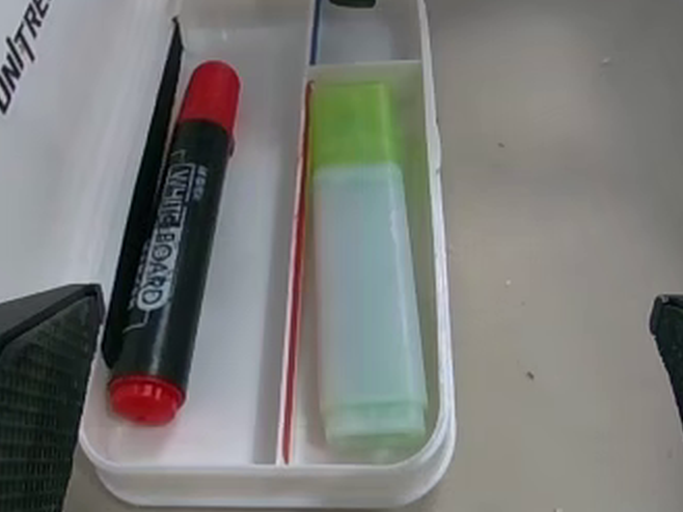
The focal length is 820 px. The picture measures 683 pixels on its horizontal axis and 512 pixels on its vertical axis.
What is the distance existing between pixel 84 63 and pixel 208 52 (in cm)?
5.9

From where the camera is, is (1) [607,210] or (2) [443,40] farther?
(2) [443,40]

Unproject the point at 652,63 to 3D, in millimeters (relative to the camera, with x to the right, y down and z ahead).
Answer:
(98, -61, 259)

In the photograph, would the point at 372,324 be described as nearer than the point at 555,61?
Yes

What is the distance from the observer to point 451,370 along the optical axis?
0.195 metres

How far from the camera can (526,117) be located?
0.815 ft

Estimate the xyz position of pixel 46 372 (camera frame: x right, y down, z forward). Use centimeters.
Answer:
(-3.1, 1.2, 8.5)

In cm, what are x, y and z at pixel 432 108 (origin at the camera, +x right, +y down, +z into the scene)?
(2.7, -4.4, 24.3)

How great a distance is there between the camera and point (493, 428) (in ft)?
0.626

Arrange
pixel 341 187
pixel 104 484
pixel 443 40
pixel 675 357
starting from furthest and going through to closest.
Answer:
pixel 443 40 > pixel 341 187 > pixel 104 484 > pixel 675 357

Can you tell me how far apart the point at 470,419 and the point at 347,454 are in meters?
0.030

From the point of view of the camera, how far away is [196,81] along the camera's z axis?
0.244m

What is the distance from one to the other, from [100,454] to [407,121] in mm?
127

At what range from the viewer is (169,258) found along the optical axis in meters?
0.202

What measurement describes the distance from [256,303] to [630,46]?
149 mm

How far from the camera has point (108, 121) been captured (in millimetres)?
222

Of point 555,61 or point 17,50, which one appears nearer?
point 17,50

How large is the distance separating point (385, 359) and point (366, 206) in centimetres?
4.7

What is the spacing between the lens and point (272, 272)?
218 millimetres

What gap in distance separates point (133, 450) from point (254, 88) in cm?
12.3

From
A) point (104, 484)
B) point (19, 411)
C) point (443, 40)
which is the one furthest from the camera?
point (443, 40)

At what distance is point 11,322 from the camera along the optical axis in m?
0.082

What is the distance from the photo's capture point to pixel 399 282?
0.206 metres
